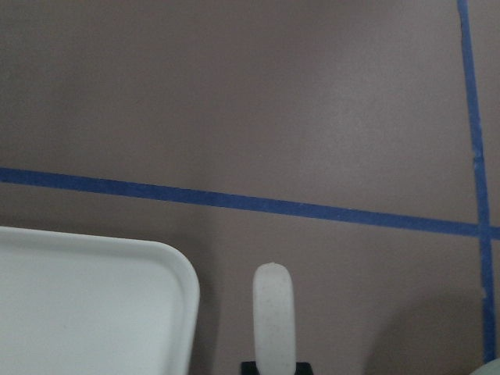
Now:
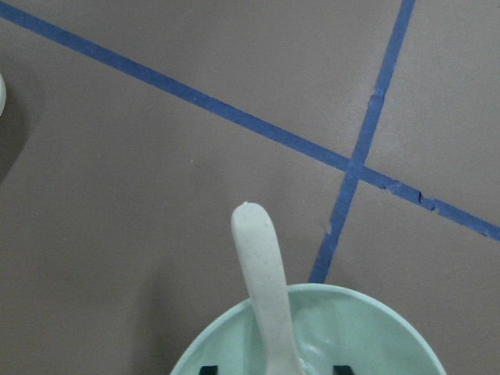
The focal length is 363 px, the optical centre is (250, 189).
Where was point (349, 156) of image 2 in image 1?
[476, 222]
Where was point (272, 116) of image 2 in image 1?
[402, 207]
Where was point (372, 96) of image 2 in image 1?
[473, 159]
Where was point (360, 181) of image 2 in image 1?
[492, 241]
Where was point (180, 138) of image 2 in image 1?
[338, 255]
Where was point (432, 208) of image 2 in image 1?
out of view
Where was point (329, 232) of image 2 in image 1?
[484, 296]
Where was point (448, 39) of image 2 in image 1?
out of view
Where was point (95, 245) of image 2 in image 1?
out of view
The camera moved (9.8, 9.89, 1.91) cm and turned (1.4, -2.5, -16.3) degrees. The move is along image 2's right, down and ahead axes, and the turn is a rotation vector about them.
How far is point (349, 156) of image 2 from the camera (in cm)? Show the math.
Same point in image 1: (476, 222)
Lens distortion: small
Without the rotation = (476, 222) rotated by (-1.4, 2.5, 16.3) degrees = (479, 298)
Shift in y = 298 - 156 = 142 px
Pixels from centre = 298 - 189 = 109 px
Depth = (focal length * move down - pixels from centre * move ahead) / shift = (363 * 9.89 - 109 * 1.91) / 142 = (3590.07 - 208.19) / 142 = 3381.88 / 142 = 23.8 cm
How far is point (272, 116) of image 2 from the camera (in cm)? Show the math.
Same point in image 1: (402, 207)
Lens distortion: small
Without the rotation = (402, 207) rotated by (-1.4, 2.5, 16.3) degrees = (408, 261)
Shift in y = 261 - 116 = 145 px
Pixels from centre = 261 - 189 = 72 px
Depth = (focal length * move down - pixels from centre * move ahead) / shift = (363 * 9.89 - 72 * 1.91) / 145 = (3590.07 - 137.52) / 145 = 3452.55 / 145 = 23.8 cm
